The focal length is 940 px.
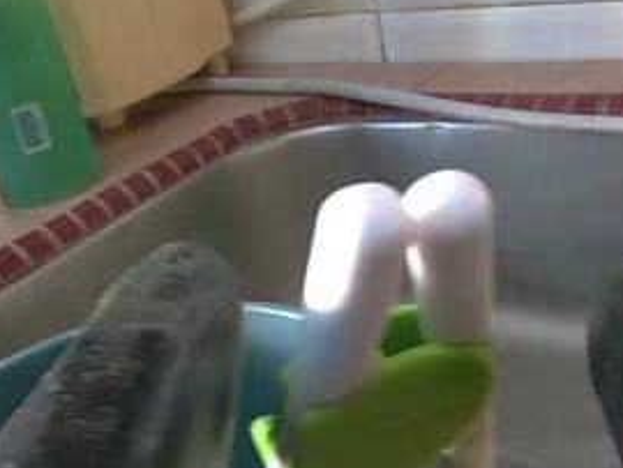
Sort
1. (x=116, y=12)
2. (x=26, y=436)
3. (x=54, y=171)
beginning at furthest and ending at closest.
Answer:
(x=116, y=12)
(x=54, y=171)
(x=26, y=436)

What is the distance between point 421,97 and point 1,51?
0.235m

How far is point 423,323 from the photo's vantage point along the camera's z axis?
0.322 feet

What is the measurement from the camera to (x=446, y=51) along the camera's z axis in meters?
0.620

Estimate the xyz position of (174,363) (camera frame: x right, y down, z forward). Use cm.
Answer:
(-1.1, 1.1, 7.8)

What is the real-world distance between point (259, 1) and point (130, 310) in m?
0.630

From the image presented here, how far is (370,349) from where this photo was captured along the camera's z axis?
0.090 metres

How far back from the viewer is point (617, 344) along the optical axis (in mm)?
98

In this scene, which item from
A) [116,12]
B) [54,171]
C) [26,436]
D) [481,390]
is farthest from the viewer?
[116,12]

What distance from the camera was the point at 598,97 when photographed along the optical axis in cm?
50.1

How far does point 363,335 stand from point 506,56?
537 mm

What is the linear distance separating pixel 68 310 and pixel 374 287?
1.394 ft

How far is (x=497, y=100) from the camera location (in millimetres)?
532

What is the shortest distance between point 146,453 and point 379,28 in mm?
600

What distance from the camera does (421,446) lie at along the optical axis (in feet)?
0.354

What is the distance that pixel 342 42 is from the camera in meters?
0.666

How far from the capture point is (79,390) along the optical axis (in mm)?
73

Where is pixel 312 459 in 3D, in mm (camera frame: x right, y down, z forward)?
(0, 25, 102)

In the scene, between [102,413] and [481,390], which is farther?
[481,390]

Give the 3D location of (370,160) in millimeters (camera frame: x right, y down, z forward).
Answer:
(38, -46, 580)

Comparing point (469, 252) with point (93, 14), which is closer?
point (469, 252)

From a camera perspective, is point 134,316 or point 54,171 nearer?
point 134,316
